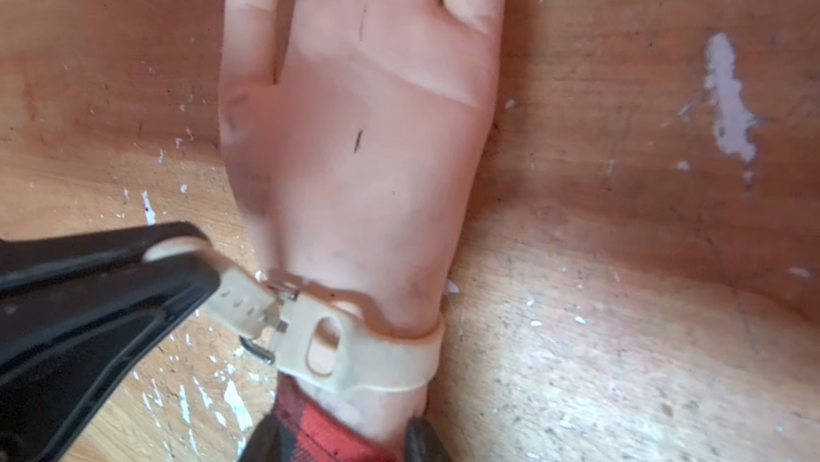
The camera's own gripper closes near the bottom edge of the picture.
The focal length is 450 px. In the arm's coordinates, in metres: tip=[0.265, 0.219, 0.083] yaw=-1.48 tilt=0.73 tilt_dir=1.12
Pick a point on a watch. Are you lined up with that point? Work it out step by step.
Watch: at (360, 354)
Going straight down, the gripper lands at: (429, 373)
Offset right in the picture ≈ -0.011 m
Offset up in the picture ≈ 0.008 m
Picture right, in the arm's axes = (cos(yaw), sin(yaw)) = (cos(-1.48), sin(-1.48)) = (0.091, -0.996)
Picture up, in the arm's axes = (-sin(yaw), cos(yaw)) = (0.996, 0.091)
Move = offset right · picture right + offset up · picture up = -0.011 · (0.091, -0.996) + 0.008 · (0.996, 0.091) = (0.007, 0.012) m
Target = tip + move = (0.265, 0.219) + (0.007, 0.012) = (0.272, 0.231) m
Length of the move = √(0.007² + 0.012²) = 0.014 m
Lined up (within 0.02 m)? 0.014 < 0.02, so yes
